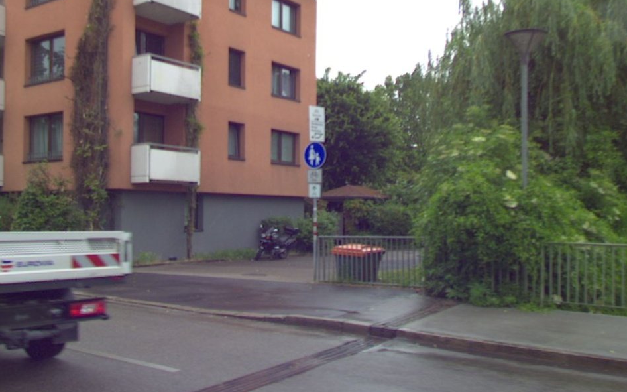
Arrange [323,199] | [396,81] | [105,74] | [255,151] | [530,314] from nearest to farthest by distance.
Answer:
[530,314], [105,74], [255,151], [323,199], [396,81]

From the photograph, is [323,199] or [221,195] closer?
[221,195]

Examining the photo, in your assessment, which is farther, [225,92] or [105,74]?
[225,92]

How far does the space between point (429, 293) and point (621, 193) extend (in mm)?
3687

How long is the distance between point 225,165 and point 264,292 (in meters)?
11.5

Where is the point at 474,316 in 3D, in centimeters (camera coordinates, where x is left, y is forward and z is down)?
(-247, 1049, 181)

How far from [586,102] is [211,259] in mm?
13612

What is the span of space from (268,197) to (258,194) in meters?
0.93

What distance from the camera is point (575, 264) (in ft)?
35.7

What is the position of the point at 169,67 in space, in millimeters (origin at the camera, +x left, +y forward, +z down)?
(4672, 20980, -4005)

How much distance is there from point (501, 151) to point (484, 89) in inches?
88.4

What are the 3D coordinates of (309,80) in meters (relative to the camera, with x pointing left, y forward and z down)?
(0.24, 29.32, -4.96)

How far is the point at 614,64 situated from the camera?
12707mm

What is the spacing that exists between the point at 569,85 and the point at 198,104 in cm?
1270

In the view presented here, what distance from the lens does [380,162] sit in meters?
43.9

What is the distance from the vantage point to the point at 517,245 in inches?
417

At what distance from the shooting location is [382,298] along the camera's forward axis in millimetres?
11825

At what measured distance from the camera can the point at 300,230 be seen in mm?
27734

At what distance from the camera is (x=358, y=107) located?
133ft

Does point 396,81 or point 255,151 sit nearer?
point 255,151

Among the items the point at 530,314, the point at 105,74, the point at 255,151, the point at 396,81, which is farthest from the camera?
the point at 396,81

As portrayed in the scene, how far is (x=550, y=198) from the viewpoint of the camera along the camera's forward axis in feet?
35.9

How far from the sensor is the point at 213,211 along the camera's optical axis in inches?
960
